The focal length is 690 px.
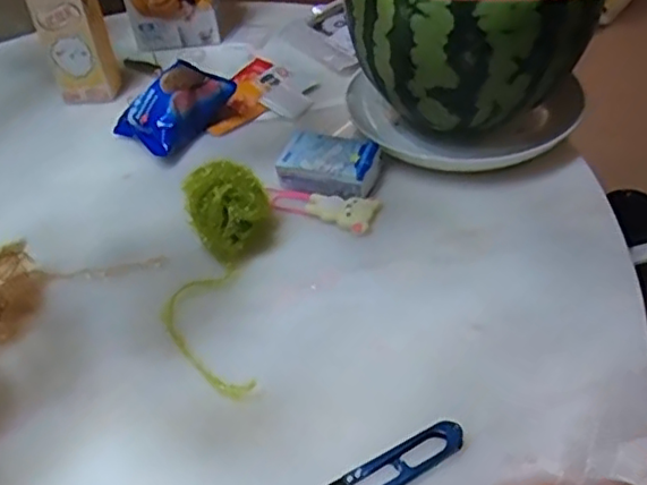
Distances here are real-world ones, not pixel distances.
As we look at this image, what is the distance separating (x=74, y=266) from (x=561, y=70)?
0.406 meters

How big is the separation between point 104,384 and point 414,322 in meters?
0.200

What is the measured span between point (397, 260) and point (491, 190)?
0.100m

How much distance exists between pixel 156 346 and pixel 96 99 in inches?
13.64

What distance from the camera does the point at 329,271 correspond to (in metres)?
0.488

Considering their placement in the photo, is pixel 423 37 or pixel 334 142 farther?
pixel 334 142

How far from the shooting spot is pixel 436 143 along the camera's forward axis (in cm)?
58.8

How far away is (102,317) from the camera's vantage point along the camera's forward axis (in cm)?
47.1

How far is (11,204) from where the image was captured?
0.583m

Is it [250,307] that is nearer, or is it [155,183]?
[250,307]

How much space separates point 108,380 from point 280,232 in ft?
0.536

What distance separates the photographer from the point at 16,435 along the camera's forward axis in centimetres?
40.9

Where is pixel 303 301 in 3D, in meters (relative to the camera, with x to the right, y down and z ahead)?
(-0.014, 0.040, 0.465)

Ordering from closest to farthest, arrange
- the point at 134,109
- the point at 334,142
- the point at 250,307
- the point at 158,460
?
the point at 158,460
the point at 250,307
the point at 334,142
the point at 134,109

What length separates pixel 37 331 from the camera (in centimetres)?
46.7

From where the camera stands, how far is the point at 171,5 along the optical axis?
2.455 feet

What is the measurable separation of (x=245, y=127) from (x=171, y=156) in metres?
0.077

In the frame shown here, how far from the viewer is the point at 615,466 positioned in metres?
0.366

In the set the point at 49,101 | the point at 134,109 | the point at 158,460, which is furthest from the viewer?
the point at 49,101

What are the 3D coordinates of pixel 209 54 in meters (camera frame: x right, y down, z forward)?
(-0.127, -0.208, 0.766)

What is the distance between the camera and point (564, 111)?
23.21 inches

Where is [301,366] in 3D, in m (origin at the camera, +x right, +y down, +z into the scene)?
(-0.013, 0.076, 0.421)

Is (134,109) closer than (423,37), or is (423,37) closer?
(423,37)
